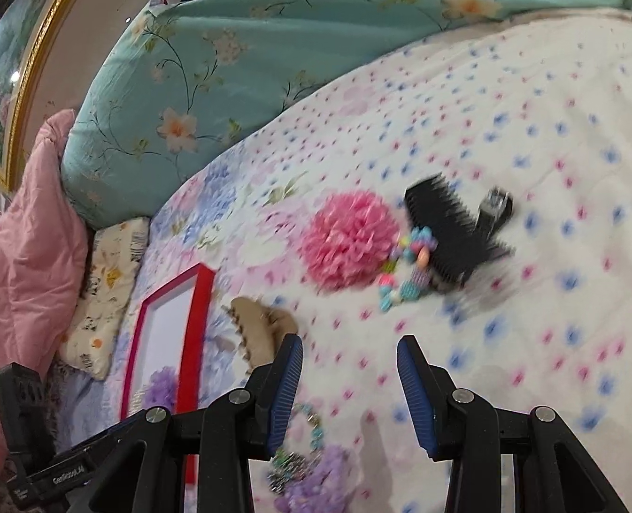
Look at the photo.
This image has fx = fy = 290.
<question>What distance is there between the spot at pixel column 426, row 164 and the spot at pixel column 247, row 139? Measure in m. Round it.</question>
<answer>0.35 m</answer>
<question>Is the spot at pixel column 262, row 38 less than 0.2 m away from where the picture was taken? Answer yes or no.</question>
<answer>no</answer>
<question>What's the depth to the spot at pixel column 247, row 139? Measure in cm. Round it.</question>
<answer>49 cm</answer>
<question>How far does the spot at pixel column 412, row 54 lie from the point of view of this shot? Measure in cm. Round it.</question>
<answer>35 cm</answer>
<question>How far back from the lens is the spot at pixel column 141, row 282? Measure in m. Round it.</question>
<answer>0.62 m</answer>
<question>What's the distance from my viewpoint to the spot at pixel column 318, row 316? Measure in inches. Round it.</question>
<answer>10 in</answer>
